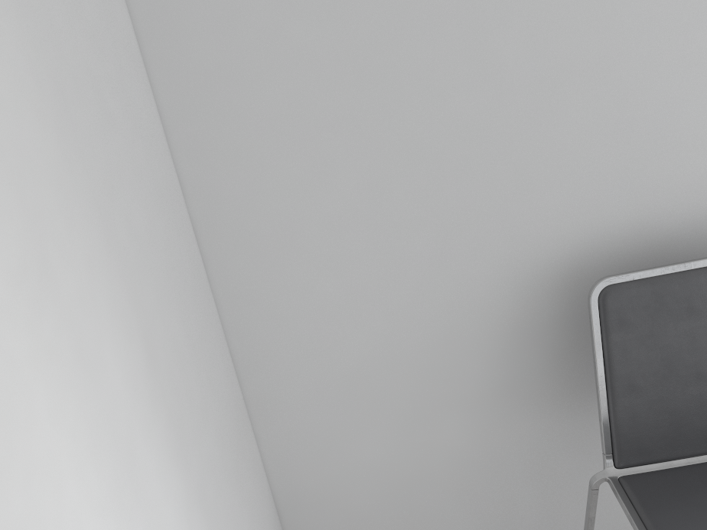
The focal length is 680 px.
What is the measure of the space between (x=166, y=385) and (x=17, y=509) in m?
0.41

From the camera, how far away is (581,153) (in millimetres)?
1255

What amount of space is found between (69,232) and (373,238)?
2.13 feet

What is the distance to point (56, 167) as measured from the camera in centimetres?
76

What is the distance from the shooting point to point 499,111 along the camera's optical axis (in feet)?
4.00

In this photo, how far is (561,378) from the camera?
143 centimetres

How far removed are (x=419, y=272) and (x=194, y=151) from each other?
19.0 inches

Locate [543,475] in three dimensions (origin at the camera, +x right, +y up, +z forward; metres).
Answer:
(0.43, -0.47, 1.53)

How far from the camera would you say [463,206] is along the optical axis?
1.29m

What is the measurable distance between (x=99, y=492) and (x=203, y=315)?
0.55 meters

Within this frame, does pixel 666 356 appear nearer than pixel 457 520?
Yes

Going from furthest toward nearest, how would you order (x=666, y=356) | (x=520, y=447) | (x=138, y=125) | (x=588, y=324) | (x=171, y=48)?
(x=520, y=447) → (x=588, y=324) → (x=666, y=356) → (x=171, y=48) → (x=138, y=125)

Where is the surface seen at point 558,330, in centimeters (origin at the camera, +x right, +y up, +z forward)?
(42, -13, 139)

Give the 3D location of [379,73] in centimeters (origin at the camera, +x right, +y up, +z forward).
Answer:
(5, 34, 119)

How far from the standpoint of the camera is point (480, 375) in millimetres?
1425

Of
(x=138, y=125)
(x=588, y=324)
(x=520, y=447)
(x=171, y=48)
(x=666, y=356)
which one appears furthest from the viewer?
(x=520, y=447)

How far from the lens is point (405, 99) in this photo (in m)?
1.21

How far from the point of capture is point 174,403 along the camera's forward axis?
100 centimetres

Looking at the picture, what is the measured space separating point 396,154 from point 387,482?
2.44 feet

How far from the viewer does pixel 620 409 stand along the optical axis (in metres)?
1.26

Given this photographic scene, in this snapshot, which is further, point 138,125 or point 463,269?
point 463,269

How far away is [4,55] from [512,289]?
0.98 m

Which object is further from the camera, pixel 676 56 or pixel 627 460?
pixel 627 460
